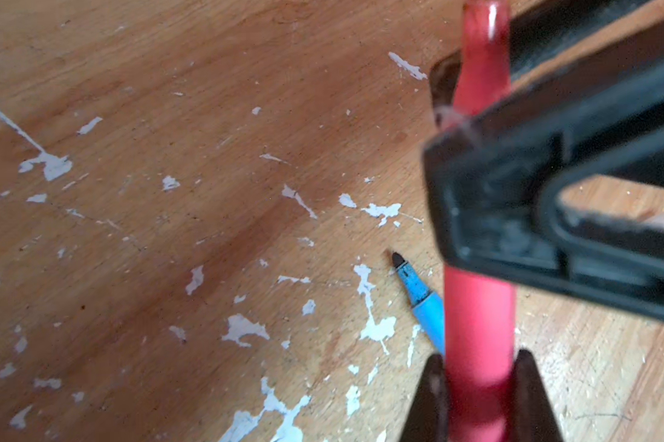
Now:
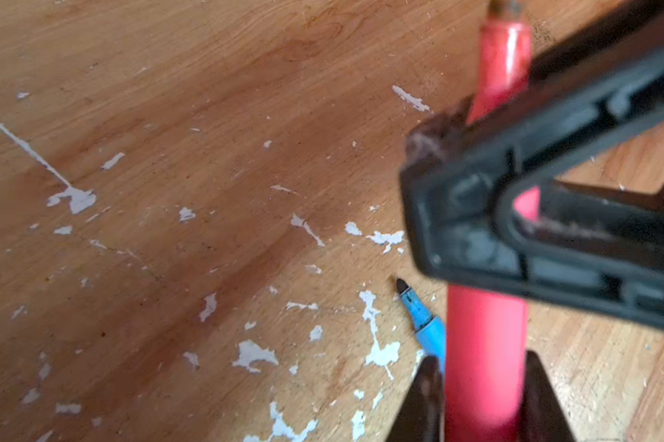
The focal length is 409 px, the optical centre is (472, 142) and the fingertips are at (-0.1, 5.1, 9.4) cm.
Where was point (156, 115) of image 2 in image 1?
[135, 77]
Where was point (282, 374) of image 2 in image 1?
[273, 348]
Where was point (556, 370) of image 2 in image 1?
[554, 347]
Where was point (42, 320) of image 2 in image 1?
[17, 292]
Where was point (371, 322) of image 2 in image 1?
[366, 297]
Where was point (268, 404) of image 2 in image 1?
[259, 379]
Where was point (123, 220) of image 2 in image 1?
[101, 188]
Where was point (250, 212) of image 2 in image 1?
[238, 182]
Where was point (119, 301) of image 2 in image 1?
[99, 272]
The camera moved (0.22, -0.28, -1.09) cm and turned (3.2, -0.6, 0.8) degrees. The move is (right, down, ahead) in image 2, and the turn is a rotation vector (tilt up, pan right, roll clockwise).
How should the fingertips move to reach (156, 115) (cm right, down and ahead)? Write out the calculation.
Same point in image 1: (135, 77)
Lens distortion: small
Corrected for the turn = (135, 77) rotated by (-3.2, 0.6, -0.8) degrees = (144, 105)
Parallax in x = 144 - 156 = -12 px
Pixels from centre = 144 - 472 = -328 px
Depth = (focal length * move right - pixels from centre * move ahead) / parallax = (409 * 0.22 - (-328) * (-1.09)) / (-12) = (89.98 - 357.52) / (-12) = -267.54 / (-12) = 22.3 cm
Right of the camera = (x - centre x) * depth / focal length = (156 - 472) * 22.3 / 409 = -17.2 cm
Down from the camera = (y - centre y) * depth / focal length = (115 - 142) * 22.3 / 409 = -1.5 cm
From the fingertips = (right, down, depth) - fingertips = (-17.2, -1.5, 22.3) - (-0.1, 5.1, 9.4) = (-17.1, -6.6, 12.9) cm
If I closed now, would that point be between the fingertips? no
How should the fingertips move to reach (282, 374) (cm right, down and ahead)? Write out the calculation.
Same point in image 1: (273, 348)
Lens distortion: small
Corrected for the turn = (273, 348) rotated by (-3.2, 0.6, -0.8) degrees = (275, 379)
Parallax in x = 275 - 282 = -7 px, too small to triangulate
Depth by eye ≈ 18.9 cm
Right of the camera ≈ -8.8 cm
Down from the camera ≈ 10.1 cm
From the fingertips = (right, down, depth) - fingertips = (-8.8, 10.1, 18.9) - (-0.1, 5.1, 9.4) = (-8.7, 5.0, 9.5) cm
If I closed now, would that point be between the fingertips? no
